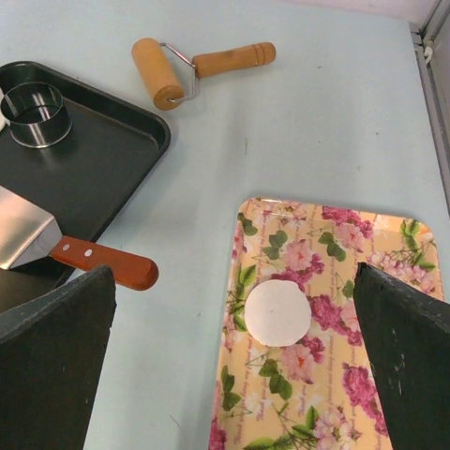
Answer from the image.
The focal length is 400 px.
I'd like the distance from the camera to the round white dough disc. Use mm. Return JSON.
Answer: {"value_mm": 385}
How far must the end effector move forward until its tips are level with the floral tray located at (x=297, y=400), in mm? Return JSON.
Answer: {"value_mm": 24}
Give the horizontal offset in the image from the fingertips to the red-brown handle located at (x=84, y=255). Use mm. Return JSON. Count right as positive.
Answer: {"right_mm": -126}
Would you say the round white dough disc is left or right of the gripper? Return JSON.
Answer: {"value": "right"}
Could you work out how far sideways the hand must move to line up with the floral tray, in mm? Return JSON. Use signs: + is right.
Answer: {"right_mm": 55}
